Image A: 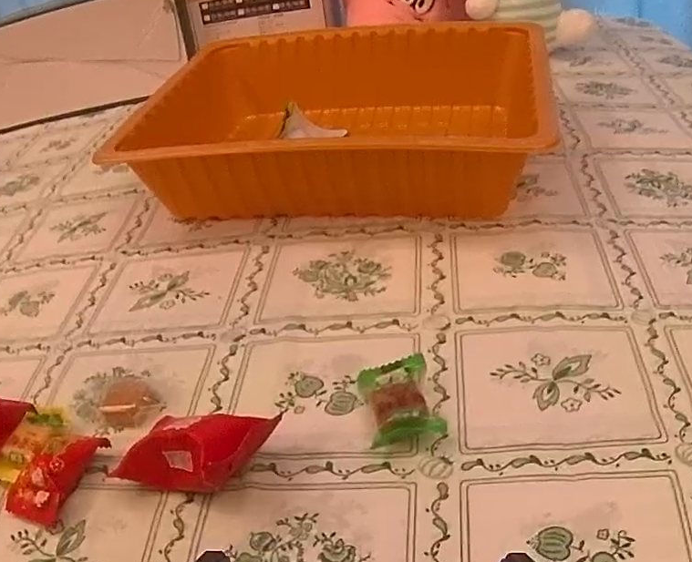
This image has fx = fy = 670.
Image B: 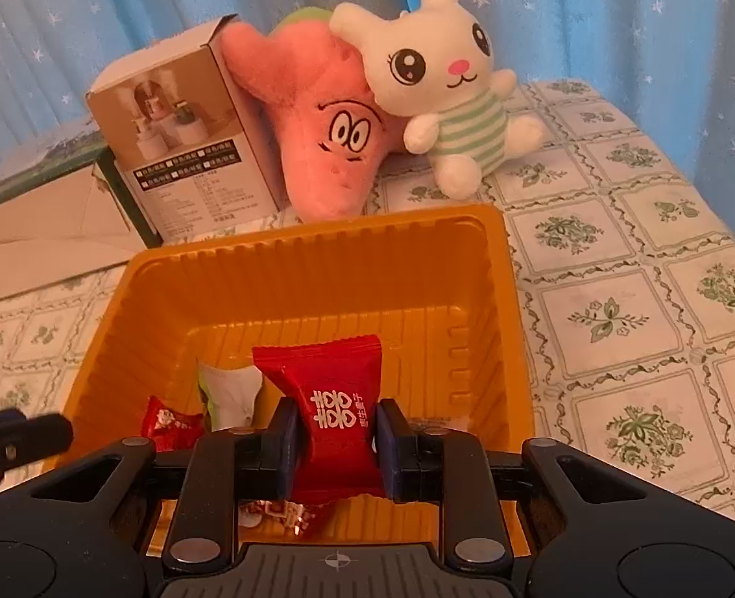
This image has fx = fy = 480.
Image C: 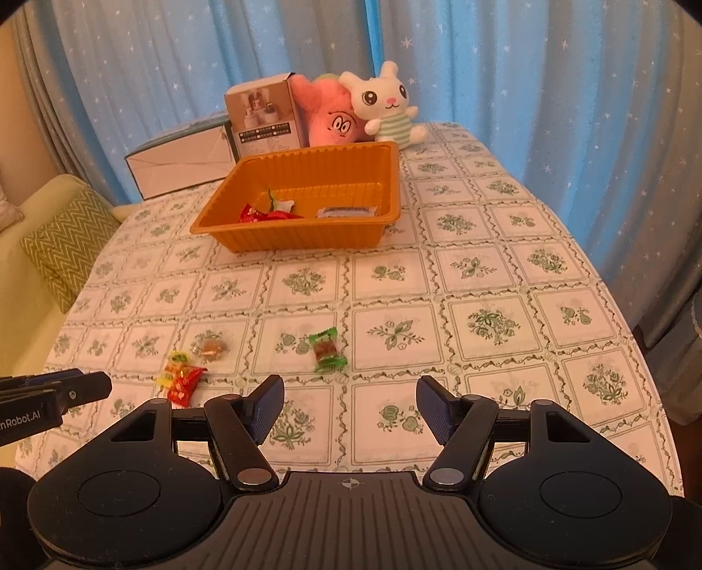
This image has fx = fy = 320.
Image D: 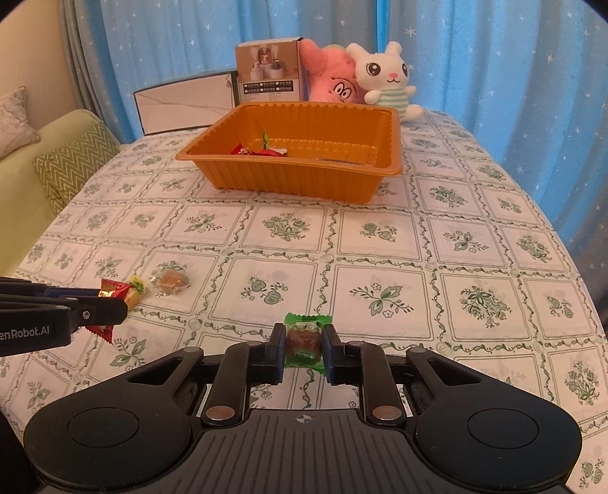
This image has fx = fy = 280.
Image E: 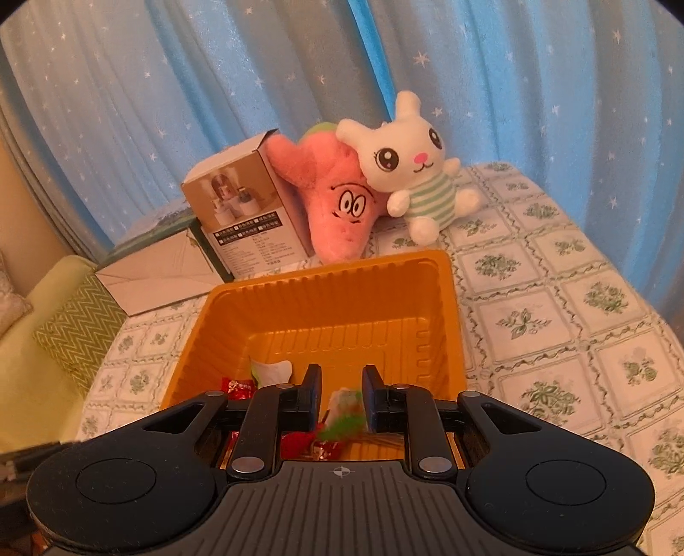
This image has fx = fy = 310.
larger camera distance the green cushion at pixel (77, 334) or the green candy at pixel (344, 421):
the green cushion
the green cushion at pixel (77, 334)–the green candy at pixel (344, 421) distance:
46.7 inches
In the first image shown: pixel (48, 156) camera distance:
23.8 inches
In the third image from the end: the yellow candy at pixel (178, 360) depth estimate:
12.8 inches
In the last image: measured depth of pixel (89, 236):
42.2 inches
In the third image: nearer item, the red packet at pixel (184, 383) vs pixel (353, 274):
the red packet at pixel (184, 383)
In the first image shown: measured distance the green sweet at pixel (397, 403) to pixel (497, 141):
6.1 inches
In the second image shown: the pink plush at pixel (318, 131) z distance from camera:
16.1 inches
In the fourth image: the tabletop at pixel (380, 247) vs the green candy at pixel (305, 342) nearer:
the green candy
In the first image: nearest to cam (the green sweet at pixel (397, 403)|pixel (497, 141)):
the green sweet at pixel (397, 403)
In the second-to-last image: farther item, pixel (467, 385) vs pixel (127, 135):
pixel (127, 135)
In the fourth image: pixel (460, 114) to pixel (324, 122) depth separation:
9.0 inches
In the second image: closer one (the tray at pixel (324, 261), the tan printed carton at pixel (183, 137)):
the tray
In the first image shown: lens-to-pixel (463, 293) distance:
13.5 inches
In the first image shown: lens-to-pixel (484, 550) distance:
8.7 inches
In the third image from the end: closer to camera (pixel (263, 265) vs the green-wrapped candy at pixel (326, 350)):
the green-wrapped candy at pixel (326, 350)
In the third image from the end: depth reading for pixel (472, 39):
22.8 inches
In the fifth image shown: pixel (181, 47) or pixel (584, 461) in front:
pixel (584, 461)
